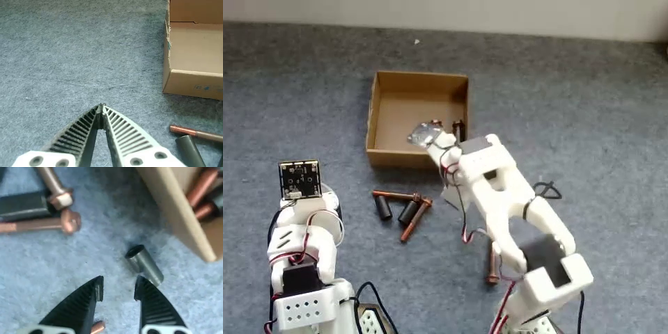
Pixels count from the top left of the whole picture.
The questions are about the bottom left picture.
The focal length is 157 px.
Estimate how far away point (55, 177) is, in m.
0.105
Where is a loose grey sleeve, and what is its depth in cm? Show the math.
Position in the image: (144, 265)
Edges: (132, 247), (157, 286)
Apparent size = sqrt((157 - 132)^2 + (286 - 247)^2) = 46 px
Actual size ≈ 3.8 cm
Depth = focal length * actual size / apparent size = 157 * 3.8 / 46 = 13.0 cm
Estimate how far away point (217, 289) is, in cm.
14.6
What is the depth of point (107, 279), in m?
0.144
